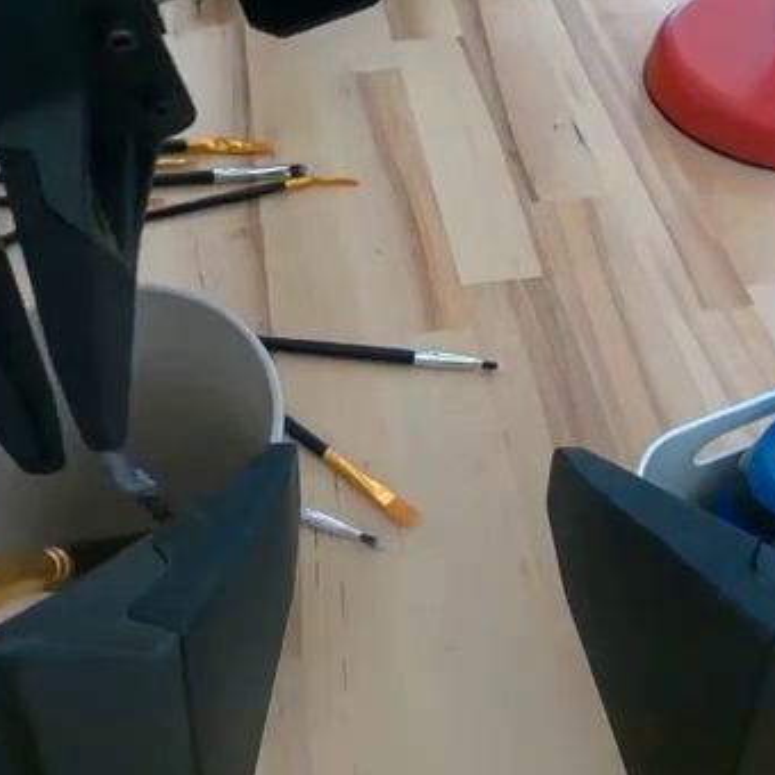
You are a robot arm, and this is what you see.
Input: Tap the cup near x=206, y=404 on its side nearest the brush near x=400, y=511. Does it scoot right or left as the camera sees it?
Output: left
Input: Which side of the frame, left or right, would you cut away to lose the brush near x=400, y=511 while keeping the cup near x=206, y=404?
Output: right
